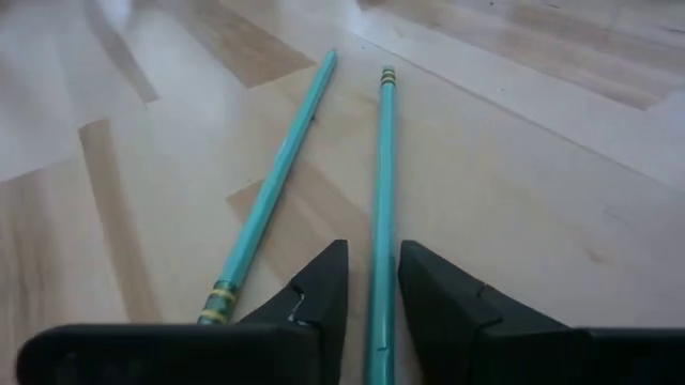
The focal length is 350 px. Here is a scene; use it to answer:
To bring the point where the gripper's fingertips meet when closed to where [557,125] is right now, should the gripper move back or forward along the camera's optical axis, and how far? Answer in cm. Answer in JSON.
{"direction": "forward", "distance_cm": 2.1}

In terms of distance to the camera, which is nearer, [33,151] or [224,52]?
[33,151]

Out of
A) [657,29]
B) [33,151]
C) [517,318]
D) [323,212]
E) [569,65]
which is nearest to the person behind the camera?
[517,318]

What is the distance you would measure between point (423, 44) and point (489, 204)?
0.357 feet

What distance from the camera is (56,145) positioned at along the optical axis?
12.8cm

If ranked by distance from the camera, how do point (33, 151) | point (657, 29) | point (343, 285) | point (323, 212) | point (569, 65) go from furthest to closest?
1. point (657, 29)
2. point (569, 65)
3. point (33, 151)
4. point (323, 212)
5. point (343, 285)

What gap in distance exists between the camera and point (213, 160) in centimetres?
12.2

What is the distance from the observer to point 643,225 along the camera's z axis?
0.099 metres

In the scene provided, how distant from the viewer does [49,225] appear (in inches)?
4.02

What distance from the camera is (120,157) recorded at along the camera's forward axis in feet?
0.405

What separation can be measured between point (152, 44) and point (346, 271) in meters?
0.178

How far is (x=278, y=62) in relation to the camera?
171 mm

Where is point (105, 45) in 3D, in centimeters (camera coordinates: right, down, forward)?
(-13.1, -8.1, 18.9)

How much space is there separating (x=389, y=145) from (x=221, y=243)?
63mm

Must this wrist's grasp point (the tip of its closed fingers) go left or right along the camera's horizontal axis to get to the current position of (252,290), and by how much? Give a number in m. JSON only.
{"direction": "left", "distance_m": 0.034}

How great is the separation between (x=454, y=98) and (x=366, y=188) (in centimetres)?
6.3

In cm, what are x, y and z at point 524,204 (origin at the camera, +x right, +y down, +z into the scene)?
(5.4, 0.3, 10.5)

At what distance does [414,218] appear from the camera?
0.335 feet

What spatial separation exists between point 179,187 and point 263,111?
0.156 feet

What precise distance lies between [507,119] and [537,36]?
0.271ft

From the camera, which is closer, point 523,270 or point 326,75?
point 523,270

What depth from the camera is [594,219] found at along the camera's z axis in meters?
0.100

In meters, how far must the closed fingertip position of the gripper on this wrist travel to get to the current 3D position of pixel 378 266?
0.019

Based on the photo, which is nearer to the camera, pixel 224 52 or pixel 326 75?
pixel 326 75

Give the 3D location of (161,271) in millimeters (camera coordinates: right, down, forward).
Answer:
(-49, 21, 92)

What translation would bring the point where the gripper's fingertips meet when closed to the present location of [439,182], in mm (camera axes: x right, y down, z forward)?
(20, -22, 2)

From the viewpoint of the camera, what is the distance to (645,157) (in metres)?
0.118
